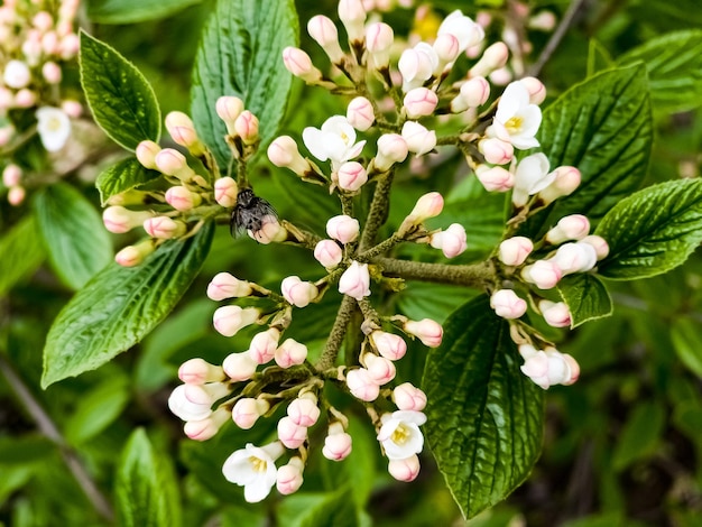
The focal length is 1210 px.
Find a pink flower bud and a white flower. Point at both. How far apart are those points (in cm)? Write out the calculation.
Pink flower bud: pixel (233, 319), depth ≈ 21.1 cm
White flower: pixel (517, 118), depth ≈ 21.2 cm
Offset in the image plane ≈ 6.1 cm
Depth offset = 21.2 - 21.1 = 0.1 cm
Distance = sqrt(offset in the image plane^2 + depth offset^2) = sqrt(6.1^2 + 0.1^2) = 6.1 cm
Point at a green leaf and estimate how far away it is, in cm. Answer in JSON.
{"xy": [480, 409], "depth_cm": 22.2}
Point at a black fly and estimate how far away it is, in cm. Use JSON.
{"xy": [250, 213], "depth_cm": 20.8}
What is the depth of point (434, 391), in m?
0.22
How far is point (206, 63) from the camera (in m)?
0.24
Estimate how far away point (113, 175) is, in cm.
21.8
